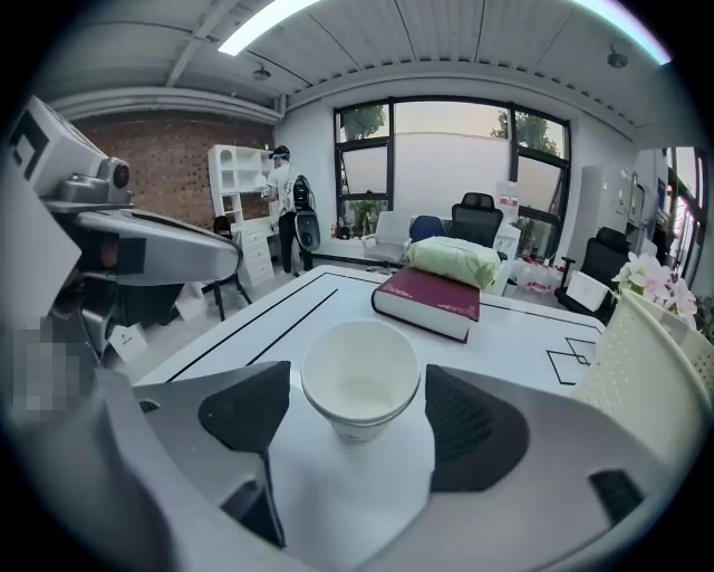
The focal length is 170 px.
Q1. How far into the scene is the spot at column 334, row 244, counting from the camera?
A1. 111.6 in

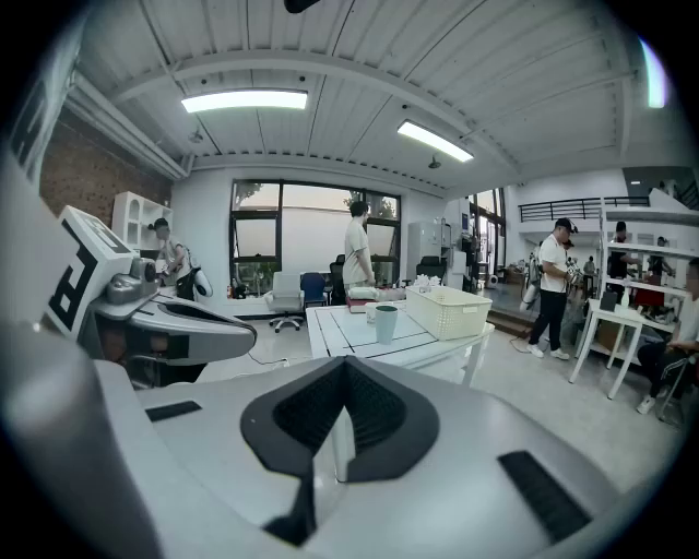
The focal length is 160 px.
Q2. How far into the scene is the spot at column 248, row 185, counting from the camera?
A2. 102.7 in

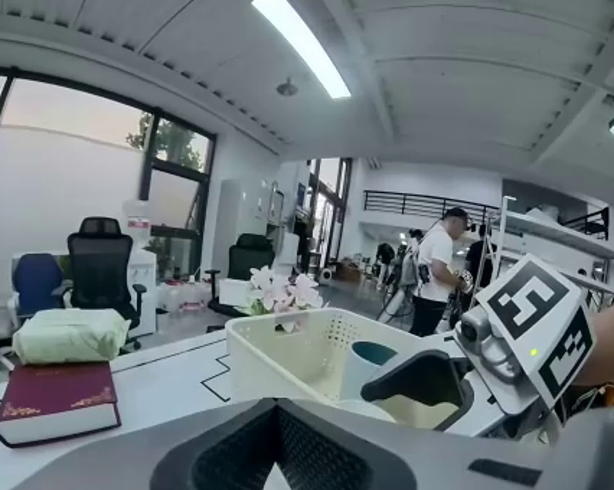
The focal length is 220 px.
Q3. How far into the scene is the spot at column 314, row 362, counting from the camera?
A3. 14.3 in

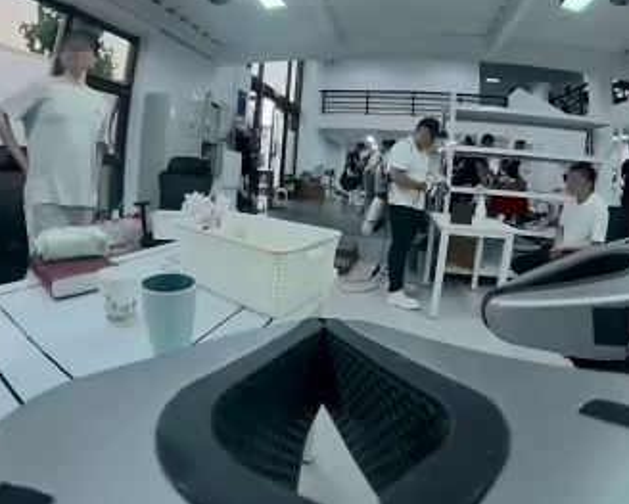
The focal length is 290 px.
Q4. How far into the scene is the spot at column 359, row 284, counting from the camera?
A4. 115.9 in

